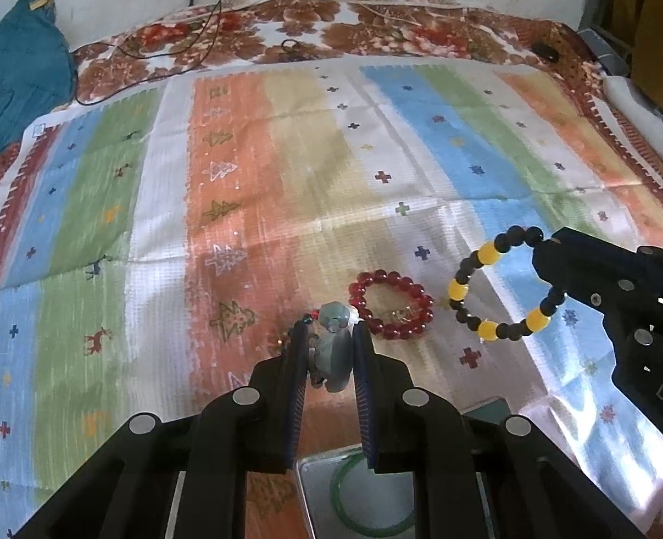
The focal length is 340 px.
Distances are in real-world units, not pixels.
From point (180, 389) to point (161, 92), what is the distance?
20.56 inches

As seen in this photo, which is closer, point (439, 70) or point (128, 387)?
point (128, 387)

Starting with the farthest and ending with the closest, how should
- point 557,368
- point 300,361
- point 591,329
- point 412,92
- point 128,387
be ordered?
point 412,92 > point 591,329 > point 557,368 > point 128,387 > point 300,361

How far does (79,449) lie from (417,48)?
0.916 meters

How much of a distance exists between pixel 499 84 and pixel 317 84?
41.5cm

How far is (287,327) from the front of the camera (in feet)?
0.945

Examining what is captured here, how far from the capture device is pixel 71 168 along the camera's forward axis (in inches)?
15.33

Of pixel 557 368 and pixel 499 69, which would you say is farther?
pixel 499 69

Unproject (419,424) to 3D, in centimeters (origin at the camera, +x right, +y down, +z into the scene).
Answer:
(2.1, 3.7, 7.2)

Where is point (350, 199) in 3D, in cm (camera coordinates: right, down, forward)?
(2.1, -7.7, 36.5)

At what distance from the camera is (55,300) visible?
27.4cm

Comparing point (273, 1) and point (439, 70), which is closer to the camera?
point (439, 70)

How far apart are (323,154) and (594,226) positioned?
40.0cm

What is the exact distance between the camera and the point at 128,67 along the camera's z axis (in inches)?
22.03

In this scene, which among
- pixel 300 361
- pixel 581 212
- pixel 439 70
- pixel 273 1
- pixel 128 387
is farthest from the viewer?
pixel 273 1

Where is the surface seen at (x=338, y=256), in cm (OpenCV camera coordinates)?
(0.6, -1.3, 32.8)

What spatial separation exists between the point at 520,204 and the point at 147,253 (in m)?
0.445

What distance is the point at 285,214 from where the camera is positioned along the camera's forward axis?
1.163 feet

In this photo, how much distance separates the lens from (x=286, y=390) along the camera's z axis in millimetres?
84

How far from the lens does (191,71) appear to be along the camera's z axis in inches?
21.45

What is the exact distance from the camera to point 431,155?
0.420 metres

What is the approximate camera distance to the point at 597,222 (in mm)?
378

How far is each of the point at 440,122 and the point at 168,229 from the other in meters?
0.417
